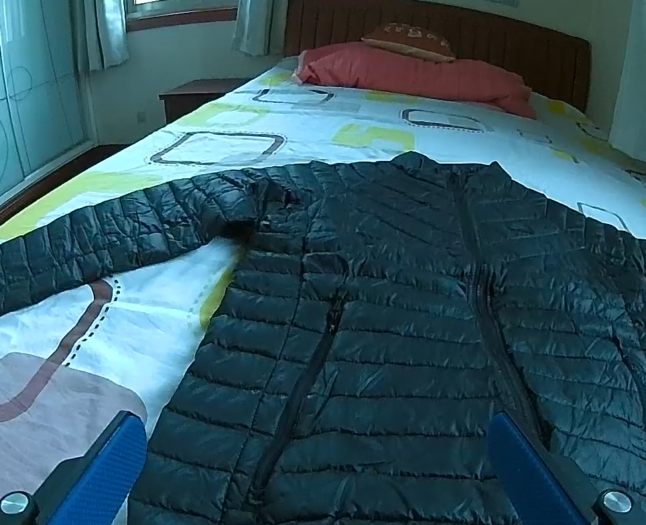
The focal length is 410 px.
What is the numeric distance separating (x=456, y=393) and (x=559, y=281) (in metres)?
0.240

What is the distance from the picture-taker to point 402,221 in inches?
19.70

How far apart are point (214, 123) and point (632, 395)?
952mm

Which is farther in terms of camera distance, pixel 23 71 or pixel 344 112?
pixel 23 71

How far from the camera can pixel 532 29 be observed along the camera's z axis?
1.517 metres

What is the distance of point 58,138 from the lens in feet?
6.373

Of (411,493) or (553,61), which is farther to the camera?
(553,61)

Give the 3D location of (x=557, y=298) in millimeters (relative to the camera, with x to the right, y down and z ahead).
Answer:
(252, 33, 391)

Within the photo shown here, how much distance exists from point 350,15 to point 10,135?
5.774ft

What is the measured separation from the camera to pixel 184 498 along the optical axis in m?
0.197

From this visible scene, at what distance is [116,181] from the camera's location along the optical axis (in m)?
0.630

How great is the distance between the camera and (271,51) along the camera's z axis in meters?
1.798

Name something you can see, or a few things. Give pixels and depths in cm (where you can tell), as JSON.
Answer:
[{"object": "bed", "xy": [3, 383], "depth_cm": 27.4}, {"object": "puffer jacket", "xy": [405, 357], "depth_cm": 30.9}, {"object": "headboard", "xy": [452, 35]}]

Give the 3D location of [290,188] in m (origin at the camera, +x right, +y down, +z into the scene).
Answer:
(-0.042, -0.096, 0.528)

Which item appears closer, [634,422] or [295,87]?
[634,422]

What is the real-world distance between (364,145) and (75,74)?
2124 millimetres

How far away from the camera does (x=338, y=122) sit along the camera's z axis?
958 mm

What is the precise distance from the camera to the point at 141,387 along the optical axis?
292 millimetres
